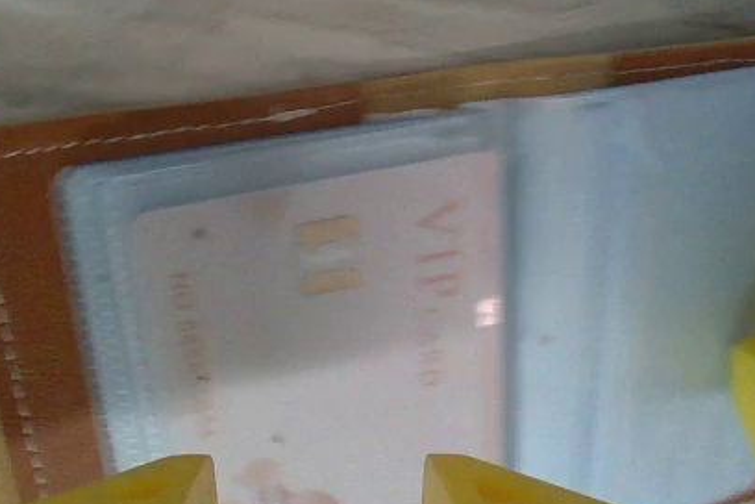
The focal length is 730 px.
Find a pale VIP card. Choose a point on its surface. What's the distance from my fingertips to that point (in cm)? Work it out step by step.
Where the fingertips would meet: at (319, 495), depth ≈ 9.3 cm
Pale VIP card: at (322, 317), depth ≈ 11.0 cm
Forward = object depth - fingertip depth = 11.0 - 9.3 = 1.7 cm
Right of the fingertips ≈ 0.1 cm
Down from the fingertips ≈ -2.1 cm
Distance = √(forward² + right² + down²) = √(1.7² + 0.1² + (-2.1)²) = 2.7 cm
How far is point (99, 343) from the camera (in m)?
0.10
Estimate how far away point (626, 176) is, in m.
0.12
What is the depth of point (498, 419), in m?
0.13
